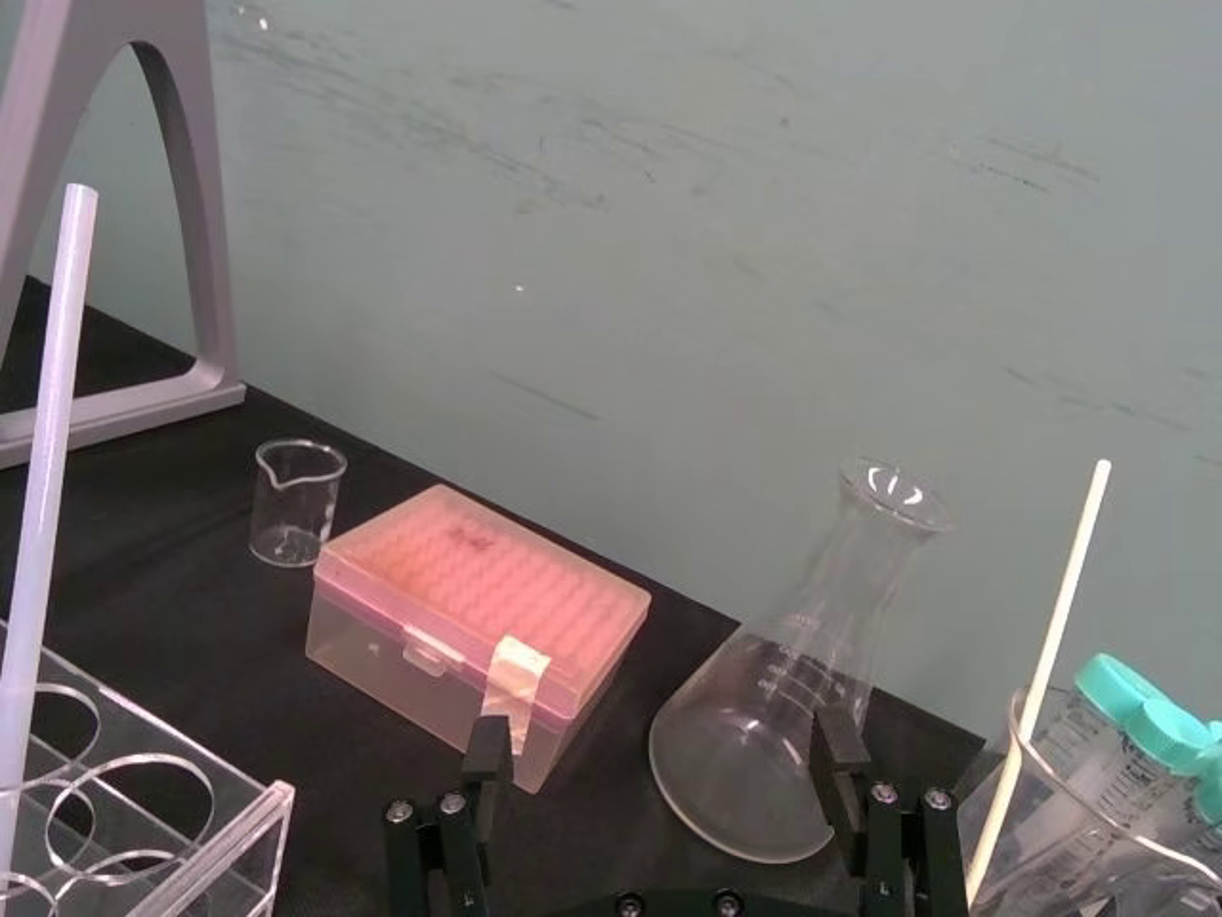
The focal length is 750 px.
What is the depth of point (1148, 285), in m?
0.535
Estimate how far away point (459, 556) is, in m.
0.312
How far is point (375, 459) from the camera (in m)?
0.465
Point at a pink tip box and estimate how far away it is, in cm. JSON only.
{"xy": [434, 593], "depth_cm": 28.5}
